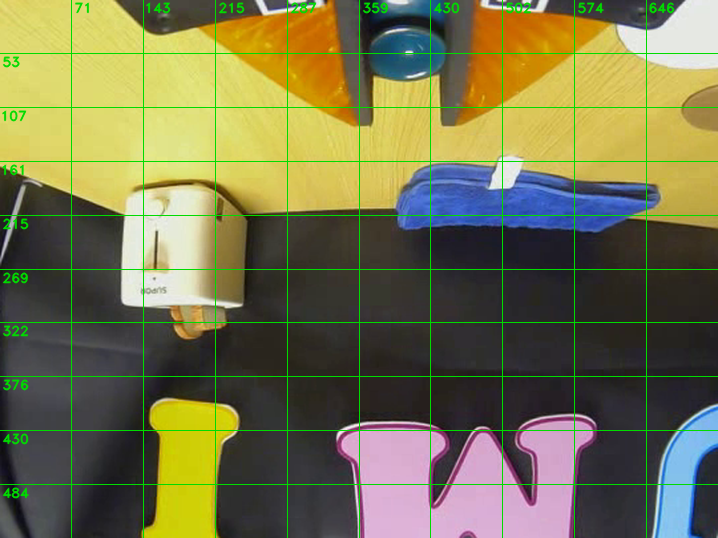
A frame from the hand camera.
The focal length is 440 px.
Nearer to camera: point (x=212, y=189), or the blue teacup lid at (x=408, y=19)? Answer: That's the blue teacup lid at (x=408, y=19).
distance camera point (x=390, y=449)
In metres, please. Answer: Somewhere near 0.551 metres.
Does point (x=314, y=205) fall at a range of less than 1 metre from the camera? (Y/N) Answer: Y.
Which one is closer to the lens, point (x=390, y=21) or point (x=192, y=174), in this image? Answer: I'd say point (x=390, y=21).
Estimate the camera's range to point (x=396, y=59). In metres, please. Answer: I'd say 0.107 metres.
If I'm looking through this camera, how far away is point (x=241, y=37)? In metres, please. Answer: 0.088 metres or so.
